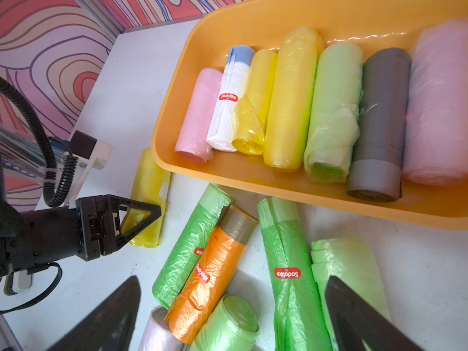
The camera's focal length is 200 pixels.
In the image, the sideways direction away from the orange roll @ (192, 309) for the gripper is right.
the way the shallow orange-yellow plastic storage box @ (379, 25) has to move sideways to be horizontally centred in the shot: left.
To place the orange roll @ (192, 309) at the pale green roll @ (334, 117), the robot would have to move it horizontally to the right in the image.
